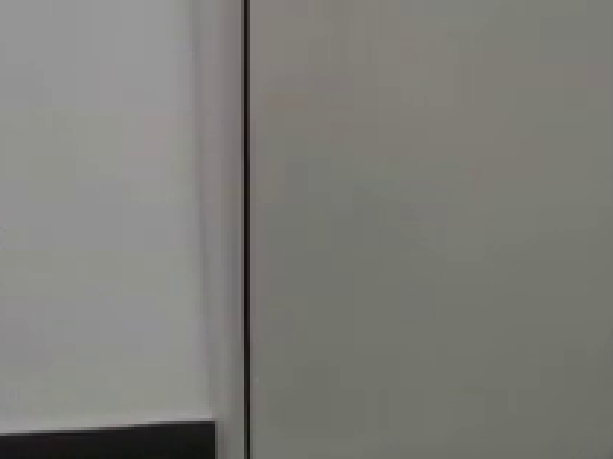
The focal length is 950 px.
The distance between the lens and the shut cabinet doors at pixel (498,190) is 0.43 metres.
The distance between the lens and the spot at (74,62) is 0.61 metres.
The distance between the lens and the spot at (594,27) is 0.38 metres.
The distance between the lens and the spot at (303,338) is 0.46 metres.
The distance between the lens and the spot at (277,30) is 0.36 metres.
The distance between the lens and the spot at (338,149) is 0.39 metres.
